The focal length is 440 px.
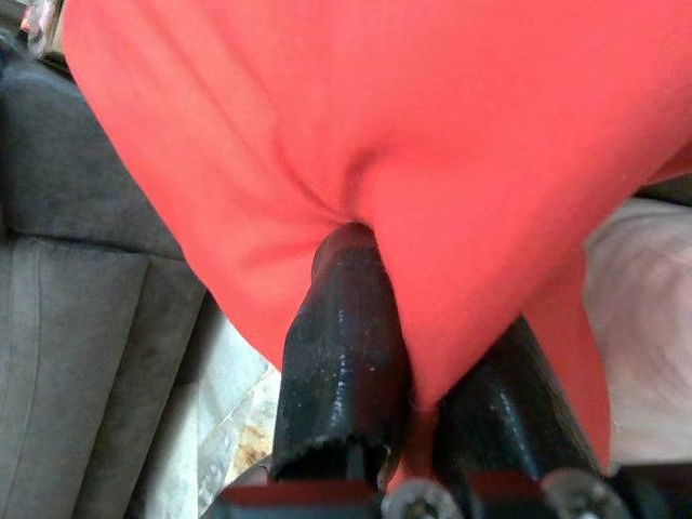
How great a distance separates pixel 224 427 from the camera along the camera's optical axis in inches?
36.34

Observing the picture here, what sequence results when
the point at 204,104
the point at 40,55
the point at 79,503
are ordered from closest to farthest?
the point at 204,104
the point at 40,55
the point at 79,503

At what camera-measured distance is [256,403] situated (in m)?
0.855

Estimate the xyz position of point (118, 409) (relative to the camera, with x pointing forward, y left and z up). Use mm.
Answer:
(903, 470, -318)

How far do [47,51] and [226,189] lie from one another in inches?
37.11

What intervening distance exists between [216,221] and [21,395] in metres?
0.859

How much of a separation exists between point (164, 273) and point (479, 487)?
33.88 inches

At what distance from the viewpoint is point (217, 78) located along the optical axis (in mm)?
105

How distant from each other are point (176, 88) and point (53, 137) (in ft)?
2.167

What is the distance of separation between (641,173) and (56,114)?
2.476 feet

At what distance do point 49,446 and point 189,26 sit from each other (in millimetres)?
987

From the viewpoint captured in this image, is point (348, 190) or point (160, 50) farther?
point (160, 50)

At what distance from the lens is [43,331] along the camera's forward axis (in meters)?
0.728

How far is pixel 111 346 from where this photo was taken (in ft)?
2.675

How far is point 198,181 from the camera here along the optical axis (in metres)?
0.127

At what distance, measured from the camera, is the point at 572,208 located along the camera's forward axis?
78 mm

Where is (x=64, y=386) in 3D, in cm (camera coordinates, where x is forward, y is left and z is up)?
(78.8, 50.8, -23.6)

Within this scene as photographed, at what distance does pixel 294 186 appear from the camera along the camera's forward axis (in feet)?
0.308

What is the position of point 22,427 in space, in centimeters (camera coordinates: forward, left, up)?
(78.6, 58.1, -30.9)

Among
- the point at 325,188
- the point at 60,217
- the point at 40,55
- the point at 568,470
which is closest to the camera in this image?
the point at 568,470

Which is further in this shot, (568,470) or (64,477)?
(64,477)

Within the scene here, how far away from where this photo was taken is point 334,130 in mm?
71
